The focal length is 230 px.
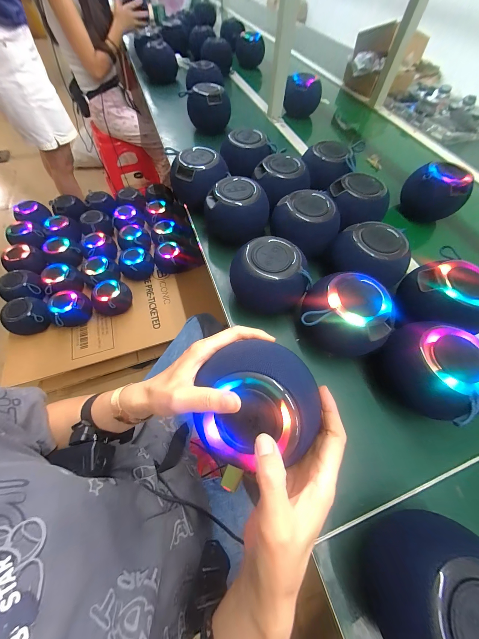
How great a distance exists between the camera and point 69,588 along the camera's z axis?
0.176 metres

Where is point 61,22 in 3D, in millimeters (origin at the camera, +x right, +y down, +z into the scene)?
(-751, -1251, 959)

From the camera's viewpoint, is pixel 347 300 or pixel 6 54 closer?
pixel 347 300

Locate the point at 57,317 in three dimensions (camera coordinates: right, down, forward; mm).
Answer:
(-602, -6, 753)

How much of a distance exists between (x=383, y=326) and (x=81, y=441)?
414mm

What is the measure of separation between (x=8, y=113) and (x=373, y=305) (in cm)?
144.8

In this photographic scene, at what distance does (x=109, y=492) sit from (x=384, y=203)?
2.139ft

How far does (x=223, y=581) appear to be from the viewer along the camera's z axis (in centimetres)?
23.7

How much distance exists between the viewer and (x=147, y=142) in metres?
1.352

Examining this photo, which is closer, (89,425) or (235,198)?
(89,425)

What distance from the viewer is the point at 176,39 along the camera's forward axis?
1.064m

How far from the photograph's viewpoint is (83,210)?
103.7cm

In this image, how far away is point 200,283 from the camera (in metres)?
0.920

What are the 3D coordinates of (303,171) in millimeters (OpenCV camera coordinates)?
(136, -316, 485)

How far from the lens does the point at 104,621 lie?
0.179 metres

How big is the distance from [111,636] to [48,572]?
0.069m

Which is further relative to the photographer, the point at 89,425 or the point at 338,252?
the point at 338,252

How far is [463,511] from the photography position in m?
0.293

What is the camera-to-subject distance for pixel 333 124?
1088mm

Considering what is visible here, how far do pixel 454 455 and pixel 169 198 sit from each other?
1274 mm

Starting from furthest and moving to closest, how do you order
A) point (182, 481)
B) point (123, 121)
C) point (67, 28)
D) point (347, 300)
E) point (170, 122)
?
point (123, 121) > point (67, 28) > point (170, 122) > point (182, 481) > point (347, 300)

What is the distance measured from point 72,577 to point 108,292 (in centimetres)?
76.2

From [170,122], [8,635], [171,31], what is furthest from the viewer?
[171,31]
